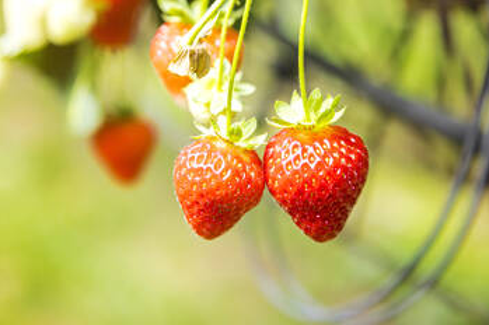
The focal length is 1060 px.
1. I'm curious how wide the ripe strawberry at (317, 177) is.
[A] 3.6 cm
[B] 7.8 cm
A
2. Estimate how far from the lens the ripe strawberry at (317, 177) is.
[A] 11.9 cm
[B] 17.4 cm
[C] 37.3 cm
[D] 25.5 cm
C
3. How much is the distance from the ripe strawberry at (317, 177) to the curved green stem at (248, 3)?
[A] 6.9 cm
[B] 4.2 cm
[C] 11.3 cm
A
